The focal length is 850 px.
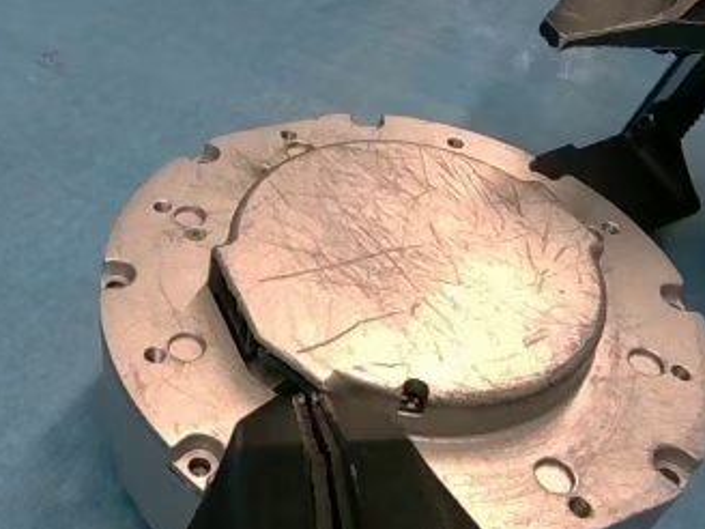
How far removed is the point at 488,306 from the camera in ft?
0.398

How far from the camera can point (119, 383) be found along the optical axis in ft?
0.353

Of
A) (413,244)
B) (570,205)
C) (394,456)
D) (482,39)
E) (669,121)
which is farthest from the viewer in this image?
(482,39)

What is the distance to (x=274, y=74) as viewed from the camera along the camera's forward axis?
25.7cm

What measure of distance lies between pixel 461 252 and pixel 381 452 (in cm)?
5.1

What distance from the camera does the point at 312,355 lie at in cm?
10.8

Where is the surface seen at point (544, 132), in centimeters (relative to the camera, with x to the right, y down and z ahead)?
(5.7, -3.9, 26.6)

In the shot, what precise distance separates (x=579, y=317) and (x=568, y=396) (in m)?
0.012

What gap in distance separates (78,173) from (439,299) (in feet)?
0.377

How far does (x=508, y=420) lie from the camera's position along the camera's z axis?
11.2 cm

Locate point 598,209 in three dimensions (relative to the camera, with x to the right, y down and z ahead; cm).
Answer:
(4.1, -0.9, 14.9)

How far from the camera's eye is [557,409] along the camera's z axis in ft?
0.383

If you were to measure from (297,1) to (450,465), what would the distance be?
0.230 meters

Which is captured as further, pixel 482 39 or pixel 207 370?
pixel 482 39

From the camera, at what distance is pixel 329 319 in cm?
11.3

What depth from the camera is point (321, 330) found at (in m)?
0.111

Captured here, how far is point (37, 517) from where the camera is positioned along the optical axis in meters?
0.128

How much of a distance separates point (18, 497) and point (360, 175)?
7.7 centimetres

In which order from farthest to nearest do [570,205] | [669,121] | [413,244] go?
[669,121] → [570,205] → [413,244]

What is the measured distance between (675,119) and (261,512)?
172mm

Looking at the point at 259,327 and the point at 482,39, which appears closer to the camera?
the point at 259,327

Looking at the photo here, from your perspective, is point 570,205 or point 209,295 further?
point 570,205

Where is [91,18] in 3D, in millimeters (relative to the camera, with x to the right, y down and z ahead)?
(-82, -78, 262)
